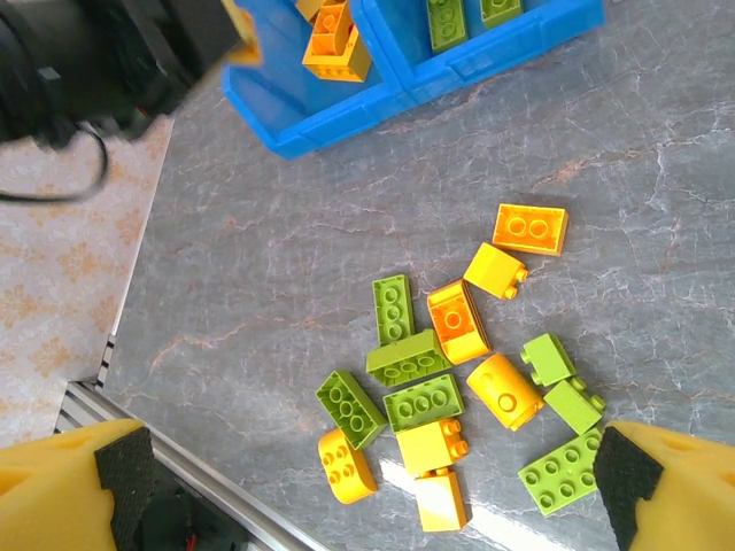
(1) With respect to the orange block at x=496, y=381, does a leftward slide of the gripper in the camera image move it away from it or toward it?
A. toward it B. away from it
Solution: B
(2) If I nudge the orange block at x=496, y=381 horizontally to increase its separation from the gripper, does it move right or left?
A. left B. right
Solution: B
